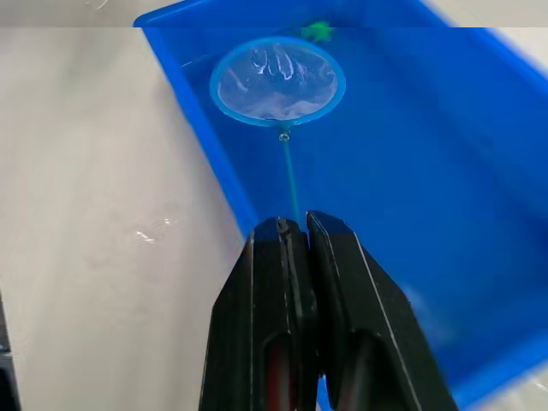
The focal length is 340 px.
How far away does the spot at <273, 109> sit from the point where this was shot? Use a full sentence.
From the viewpoint of this photo, the spot at <273, 109> is 19.3 centimeters away.
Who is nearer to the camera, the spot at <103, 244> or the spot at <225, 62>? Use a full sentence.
From the camera's viewpoint, the closer of the spot at <103, 244> and the spot at <225, 62> is the spot at <225, 62>.
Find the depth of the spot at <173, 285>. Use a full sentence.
The spot at <173, 285> appears at a camera distance of 23.9 centimeters.
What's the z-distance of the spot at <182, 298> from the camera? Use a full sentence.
Measured from the camera, the spot at <182, 298> is 23.4 centimeters away.
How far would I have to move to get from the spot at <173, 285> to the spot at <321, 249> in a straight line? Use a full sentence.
The real-world distance between the spot at <173, 285> and the spot at <321, 249> is approximately 19.4 centimeters.
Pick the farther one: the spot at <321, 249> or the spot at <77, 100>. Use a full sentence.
Checking the spot at <321, 249> against the spot at <77, 100>, the farther from the camera turns out to be the spot at <77, 100>.
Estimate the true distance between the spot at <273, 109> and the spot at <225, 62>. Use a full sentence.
distance from the spot at <273, 109> to the spot at <225, 62> is roughly 4.1 centimeters
